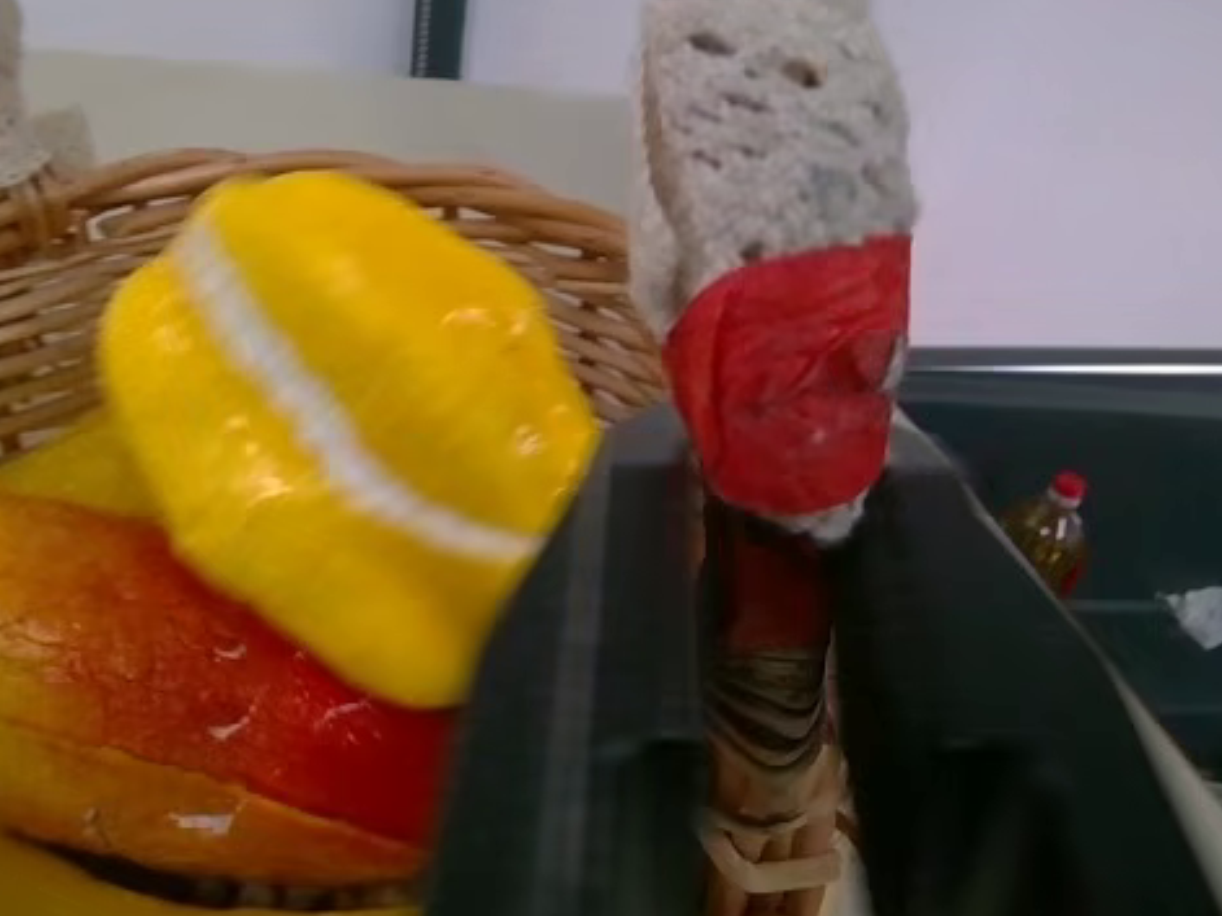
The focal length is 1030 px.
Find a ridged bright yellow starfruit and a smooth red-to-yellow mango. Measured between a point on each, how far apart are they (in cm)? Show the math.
Ridged bright yellow starfruit: pixel (338, 419), depth ≈ 14.9 cm
Smooth red-to-yellow mango: pixel (81, 665), depth ≈ 14.5 cm
Difference in the image plane ≈ 5.0 cm
Depth difference = 14.9 − 14.5 = 0.4 cm
Total distance = √(difference in the image plane² + depth difference²) = √(5.0² + 0.4²) = 5.0 cm
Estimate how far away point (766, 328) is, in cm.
6.4
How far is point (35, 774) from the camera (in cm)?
14.0
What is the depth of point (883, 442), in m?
0.069
